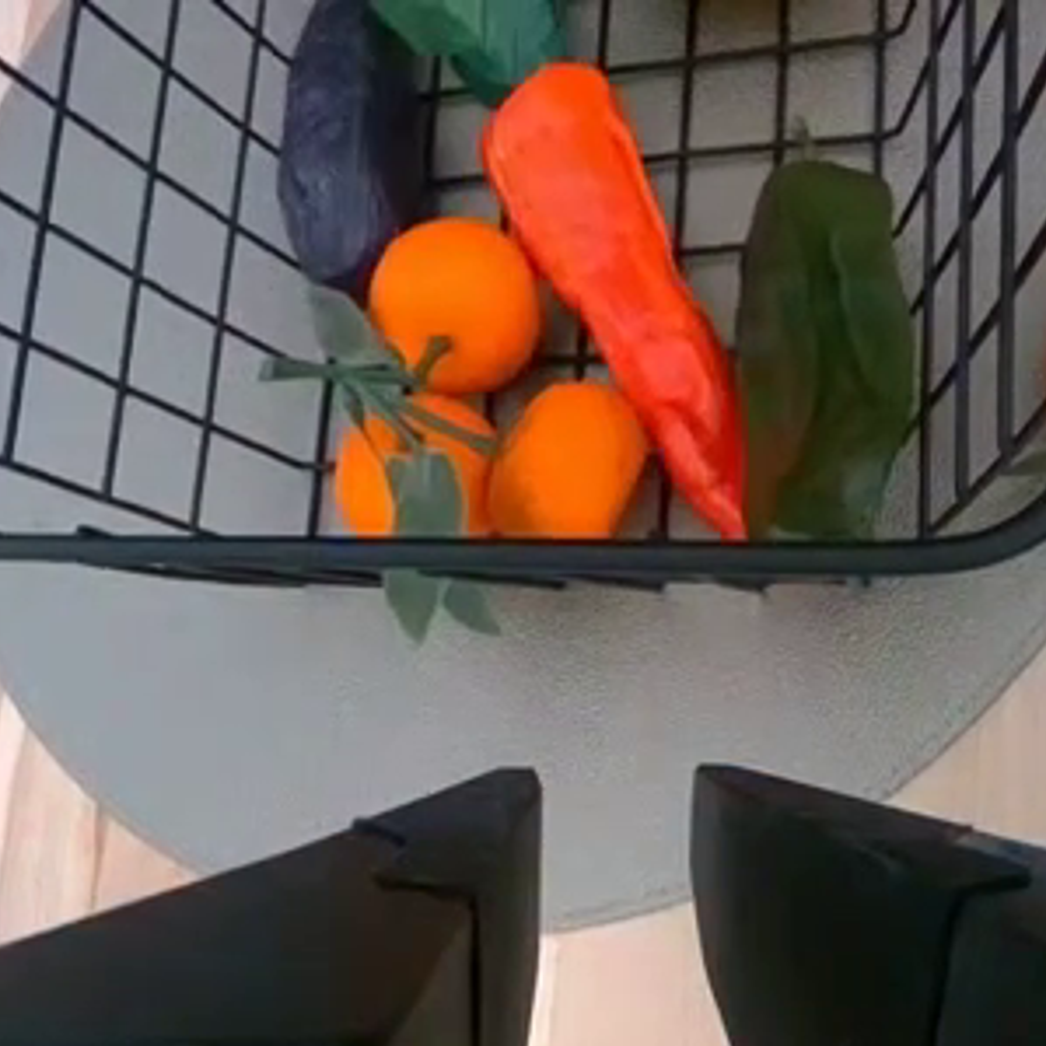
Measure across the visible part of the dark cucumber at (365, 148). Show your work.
Actual span ≈ 3.9 cm
Endpoints: (281, 144), (421, 152)
Span in the image = √((421 - 281)² + (152 - 144)²) = 140 px
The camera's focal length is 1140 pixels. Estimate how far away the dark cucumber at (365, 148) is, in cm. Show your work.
Distance from the camera = focal length × actual span / span in the image = 1140 × 3.9 / 140 = 31.8 cm
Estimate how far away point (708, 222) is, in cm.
30.5
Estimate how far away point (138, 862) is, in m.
0.32
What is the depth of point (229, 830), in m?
0.32
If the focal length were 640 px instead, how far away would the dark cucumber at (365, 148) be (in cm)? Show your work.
Distance from the camera = focal length × actual span / span in the image = 640 × 3.9 / 140 = 17.8 cm
